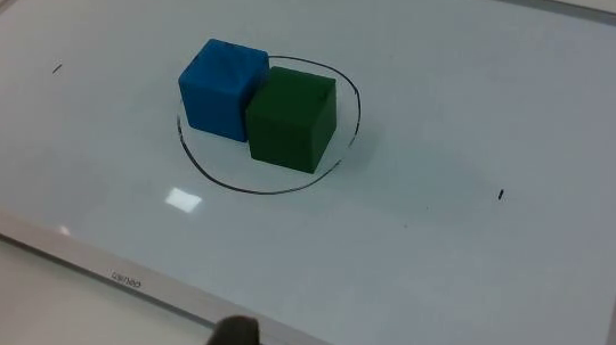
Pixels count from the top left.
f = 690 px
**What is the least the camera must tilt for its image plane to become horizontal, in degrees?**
41

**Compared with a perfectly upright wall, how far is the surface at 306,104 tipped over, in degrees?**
89

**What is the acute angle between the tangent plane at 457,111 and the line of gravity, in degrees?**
90

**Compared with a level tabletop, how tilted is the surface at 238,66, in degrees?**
0

